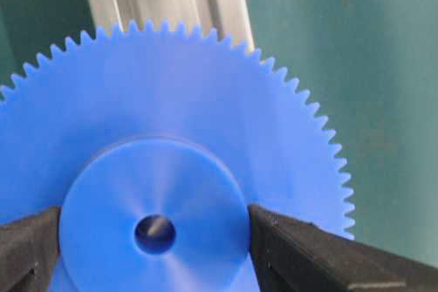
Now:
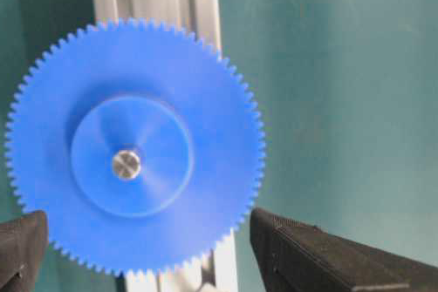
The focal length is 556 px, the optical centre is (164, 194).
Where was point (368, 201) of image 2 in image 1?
out of view
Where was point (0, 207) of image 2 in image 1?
hidden
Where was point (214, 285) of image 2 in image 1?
out of view
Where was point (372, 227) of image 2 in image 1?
out of view
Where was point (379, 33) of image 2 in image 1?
out of view
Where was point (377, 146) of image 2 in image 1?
out of view
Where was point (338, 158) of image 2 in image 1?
[425, 148]
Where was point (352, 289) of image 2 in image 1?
on the gripper
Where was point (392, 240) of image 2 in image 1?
out of view
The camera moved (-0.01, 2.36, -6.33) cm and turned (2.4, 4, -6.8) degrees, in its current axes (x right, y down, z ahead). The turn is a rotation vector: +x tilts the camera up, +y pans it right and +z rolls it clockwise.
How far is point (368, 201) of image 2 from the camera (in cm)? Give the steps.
Match in image 1: out of view, so can't triangulate
Depth by eye ≈ 32.2 cm
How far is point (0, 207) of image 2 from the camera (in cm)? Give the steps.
Match in image 1: hidden, so can't triangulate
Depth by eye ≈ 34.0 cm
